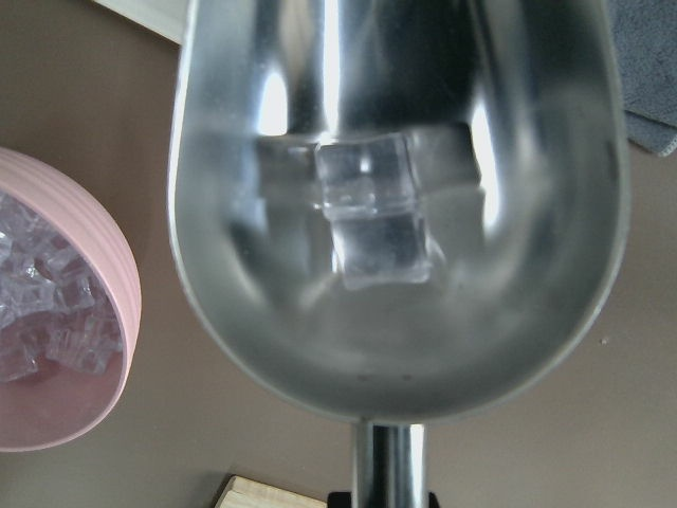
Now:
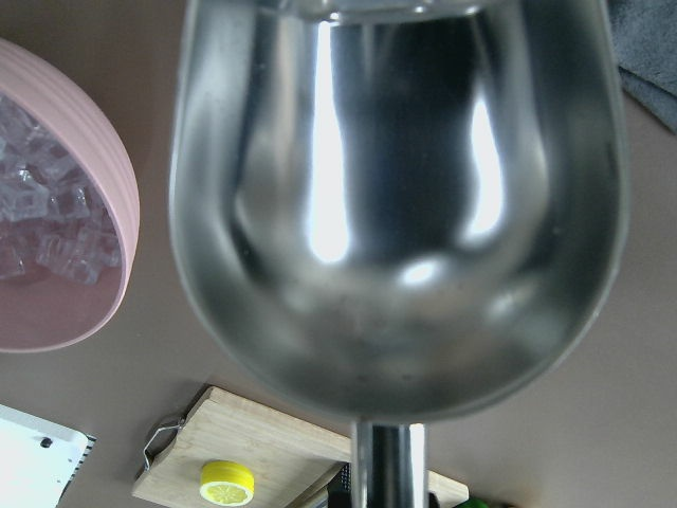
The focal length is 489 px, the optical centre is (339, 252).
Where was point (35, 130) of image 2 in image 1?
[34, 222]
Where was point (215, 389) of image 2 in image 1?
[237, 479]
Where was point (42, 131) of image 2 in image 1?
[41, 223]
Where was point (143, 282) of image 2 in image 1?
[154, 369]
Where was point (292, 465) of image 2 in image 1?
out of view
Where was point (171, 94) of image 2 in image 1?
[165, 181]
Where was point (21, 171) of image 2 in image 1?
[29, 269]
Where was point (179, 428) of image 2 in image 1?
out of view
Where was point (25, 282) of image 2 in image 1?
[37, 379]
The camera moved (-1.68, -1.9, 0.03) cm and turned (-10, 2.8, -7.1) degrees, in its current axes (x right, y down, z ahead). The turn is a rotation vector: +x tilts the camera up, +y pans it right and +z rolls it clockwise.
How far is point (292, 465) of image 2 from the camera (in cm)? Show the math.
In image 1: out of view, so can't triangulate
Depth by eye ≈ 53.2 cm
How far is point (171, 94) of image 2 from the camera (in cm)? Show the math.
In image 1: (165, 181)
Lens distortion: small
Without the rotation = (165, 181) rotated by (10, -2.8, 7.1) degrees = (145, 64)
Shift in y = 64 − 94 = -30 px
Pixels from centre = 64 − 252 = -188 px
Depth = (focal length × move down − pixels from centre × move ahead) ÷ shift = (489 × (-1.9) − (-188) × 0.03) ÷ (-30) = (-929.1 − (-5.64)) ÷ (-30) = -923.46 ÷ (-30) = 30.8 cm
